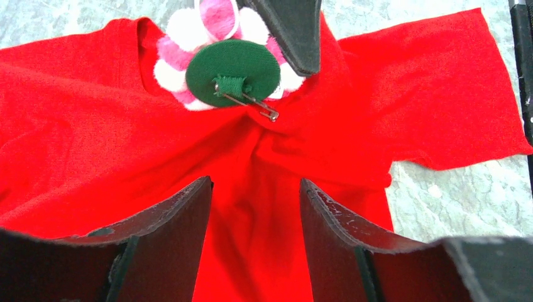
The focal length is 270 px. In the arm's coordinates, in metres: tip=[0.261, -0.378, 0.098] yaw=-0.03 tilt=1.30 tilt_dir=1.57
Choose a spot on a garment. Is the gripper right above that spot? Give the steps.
Garment: pixel (408, 97)
Where the gripper would land: (267, 212)
Gap right in the image: about 0.128 m
Gap up in the image: about 0.103 m
Image right, in the arm's axes = (cos(yaw), sin(yaw)) = (cos(-0.03), sin(-0.03)) = (1.000, -0.030)
Image up, in the arm's axes = (-sin(yaw), cos(yaw)) = (0.030, 1.000)
Move = gap right * image right + gap up * image up = 0.128 * (1.000, -0.030) + 0.103 * (0.030, 1.000) = (0.131, 0.099) m
New position = tip + move = (0.261, -0.378) + (0.131, 0.099) = (0.392, -0.279) m
Distance to move = sqrt(0.131^2 + 0.099^2) = 0.164 m
Lined up (within 0.02 m)? 0.164 >= 0.02, so no
